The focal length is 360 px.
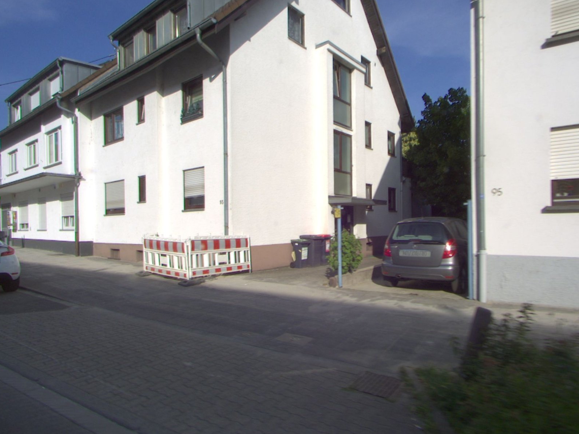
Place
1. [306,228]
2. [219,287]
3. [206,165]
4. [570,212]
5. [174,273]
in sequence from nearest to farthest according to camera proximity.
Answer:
[570,212] < [219,287] < [174,273] < [206,165] < [306,228]

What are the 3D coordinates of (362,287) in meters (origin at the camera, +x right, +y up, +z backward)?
(1.73, -1.59, -8.27)

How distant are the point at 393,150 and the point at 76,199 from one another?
15072 mm

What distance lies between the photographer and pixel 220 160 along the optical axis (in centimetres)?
1072

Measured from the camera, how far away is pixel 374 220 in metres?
16.6

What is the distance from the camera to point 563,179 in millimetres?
5808

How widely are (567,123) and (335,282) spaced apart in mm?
5224

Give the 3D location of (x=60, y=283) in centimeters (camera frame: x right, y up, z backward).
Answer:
(-578, -161, -941)

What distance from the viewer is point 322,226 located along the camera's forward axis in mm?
13162

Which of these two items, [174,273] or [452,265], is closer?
[452,265]

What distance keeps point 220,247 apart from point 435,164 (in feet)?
42.1

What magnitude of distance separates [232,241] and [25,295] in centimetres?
470

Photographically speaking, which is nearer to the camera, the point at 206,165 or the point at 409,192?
the point at 206,165

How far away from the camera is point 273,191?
38.1 feet

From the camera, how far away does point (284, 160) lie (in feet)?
39.4

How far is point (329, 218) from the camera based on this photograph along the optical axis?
13026 mm

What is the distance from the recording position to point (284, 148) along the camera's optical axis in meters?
12.0

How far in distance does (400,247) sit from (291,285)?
104 inches

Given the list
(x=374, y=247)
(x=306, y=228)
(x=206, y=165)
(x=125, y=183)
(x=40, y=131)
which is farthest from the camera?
(x=40, y=131)

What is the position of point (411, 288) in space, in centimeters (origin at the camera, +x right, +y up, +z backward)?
(282, -159, -810)

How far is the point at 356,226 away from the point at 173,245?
7733 millimetres

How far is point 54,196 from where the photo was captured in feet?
58.8

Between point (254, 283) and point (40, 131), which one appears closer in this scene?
point (254, 283)
